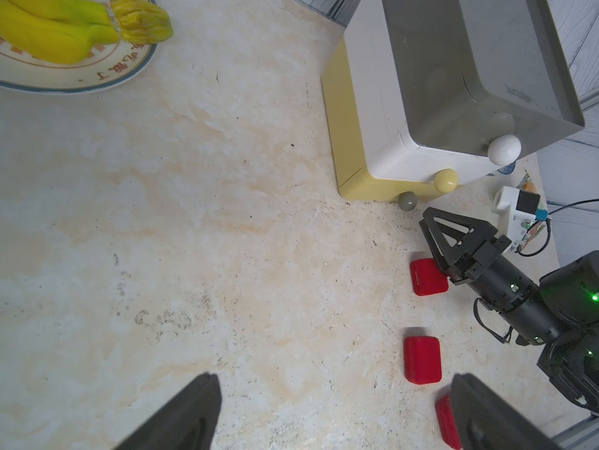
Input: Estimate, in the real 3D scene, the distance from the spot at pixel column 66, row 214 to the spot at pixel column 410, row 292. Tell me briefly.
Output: Somewhere around 41.4 centimeters.
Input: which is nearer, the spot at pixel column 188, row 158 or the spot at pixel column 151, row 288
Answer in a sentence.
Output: The spot at pixel column 151, row 288 is closer to the camera.
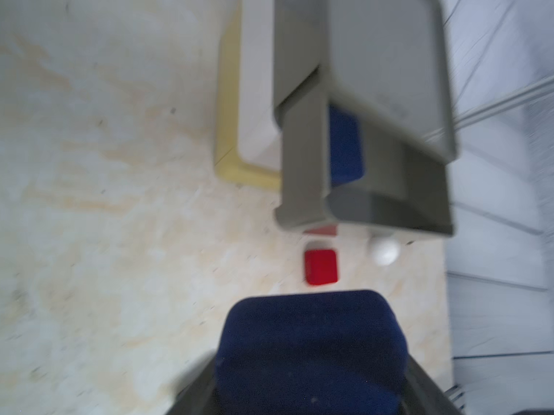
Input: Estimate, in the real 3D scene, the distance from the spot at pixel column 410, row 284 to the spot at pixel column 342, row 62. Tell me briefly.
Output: Somewhere around 53.4 centimeters.
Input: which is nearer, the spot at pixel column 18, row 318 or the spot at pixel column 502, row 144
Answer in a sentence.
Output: The spot at pixel column 18, row 318 is closer to the camera.
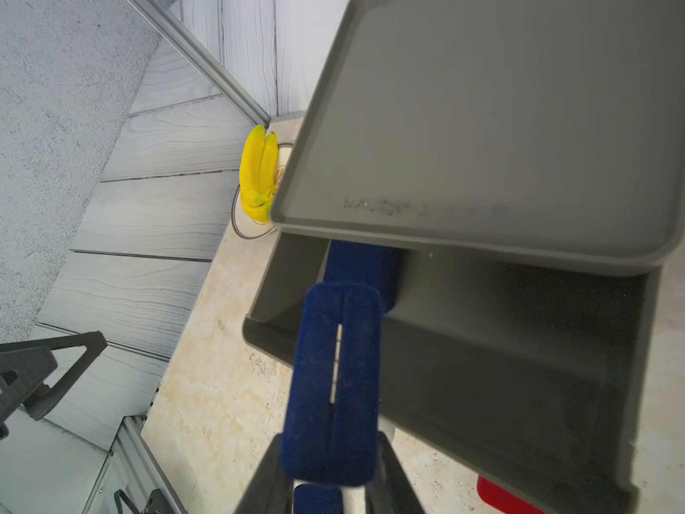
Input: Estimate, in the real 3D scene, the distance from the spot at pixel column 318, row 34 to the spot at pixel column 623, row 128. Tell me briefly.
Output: Somewhere around 46.3 centimeters.
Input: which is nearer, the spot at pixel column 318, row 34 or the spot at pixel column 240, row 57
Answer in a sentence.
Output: The spot at pixel column 318, row 34 is closer to the camera.
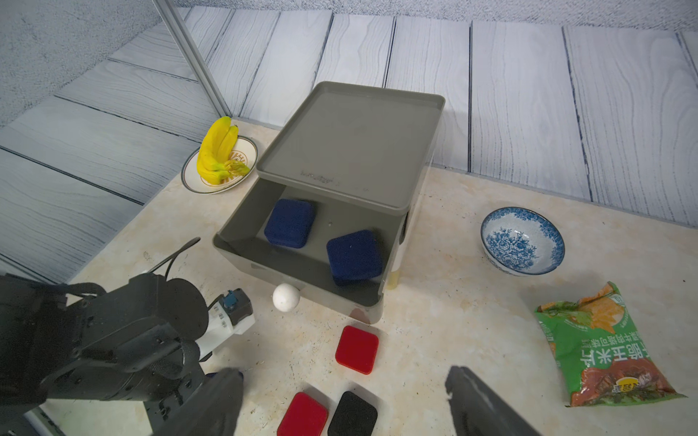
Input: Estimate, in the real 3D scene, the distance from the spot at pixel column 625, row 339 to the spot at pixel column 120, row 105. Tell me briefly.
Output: Somewhere around 98.3 centimeters.
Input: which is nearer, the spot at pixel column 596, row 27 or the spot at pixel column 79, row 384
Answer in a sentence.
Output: The spot at pixel column 79, row 384 is closer to the camera.
